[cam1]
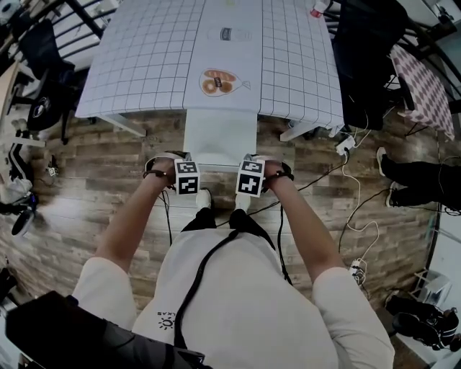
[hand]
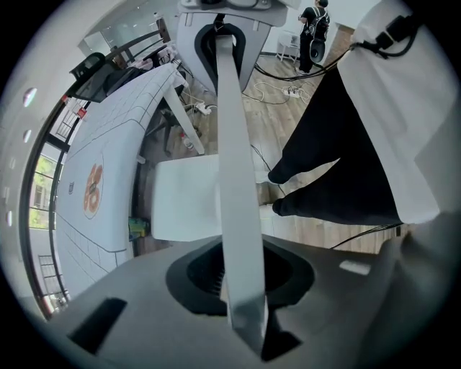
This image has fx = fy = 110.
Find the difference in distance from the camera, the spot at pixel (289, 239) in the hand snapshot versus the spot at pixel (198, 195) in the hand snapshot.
Approx. 32.3 centimeters.
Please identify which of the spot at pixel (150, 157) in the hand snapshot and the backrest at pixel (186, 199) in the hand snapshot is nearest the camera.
The backrest at pixel (186, 199) in the hand snapshot.
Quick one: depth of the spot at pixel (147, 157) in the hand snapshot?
Approx. 103.1 centimeters.
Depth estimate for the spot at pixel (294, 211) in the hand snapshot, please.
Approx. 49.0 centimeters.
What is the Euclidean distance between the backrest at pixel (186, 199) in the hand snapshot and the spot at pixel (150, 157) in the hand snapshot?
Approx. 97.2 centimeters.
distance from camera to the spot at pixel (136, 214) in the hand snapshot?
Approx. 88.4 centimeters.
